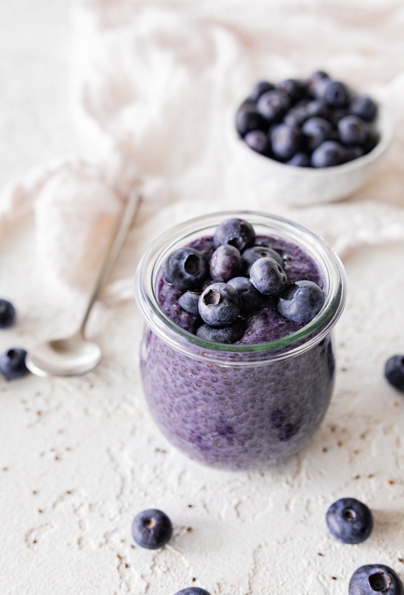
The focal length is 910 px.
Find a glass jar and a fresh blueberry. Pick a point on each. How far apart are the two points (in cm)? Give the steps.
Glass jar: pixel (231, 375), depth ≈ 28.8 cm
Fresh blueberry: pixel (222, 332), depth ≈ 28.7 cm
Gap across the image ≈ 1.4 cm
Depth gap = 28.8 − 28.7 = 0.1 cm
Distance = √(gap across the image² + depth gap²) = √(1.4² + 0.1²) = 1.4 cm
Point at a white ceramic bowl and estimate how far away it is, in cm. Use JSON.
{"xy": [303, 178], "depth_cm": 42.5}
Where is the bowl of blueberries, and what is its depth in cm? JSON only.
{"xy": [308, 139], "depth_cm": 43.5}
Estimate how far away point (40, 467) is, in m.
0.336
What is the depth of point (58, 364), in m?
0.366
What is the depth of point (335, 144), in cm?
42.8
